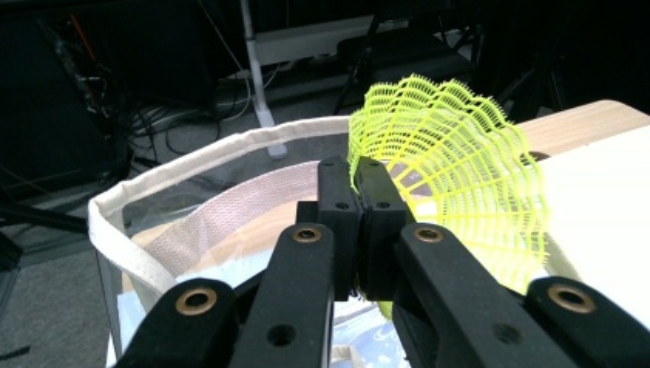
**Question:** camera to point (487, 252) longer than camera to point (189, 302)? Answer yes or no.
**Answer:** Yes.

**Question:** Estimate how far point (13, 194) lies from point (158, 178) in the physical scene.
**Answer:** 163.2 centimeters.

**Question:** Let me check the distance from point (396, 351) to point (487, 252).
**Answer:** 16.3 centimeters.

**Question:** Looking at this photo, what's the depth of point (480, 17)?
**Answer:** 109.8 centimeters.

**Question:** Give me the depth of point (13, 194).
**Answer:** 131.7 centimeters.

**Question:** I want to know how far point (396, 351) is from the camera.
**Answer:** 27.4 centimeters.

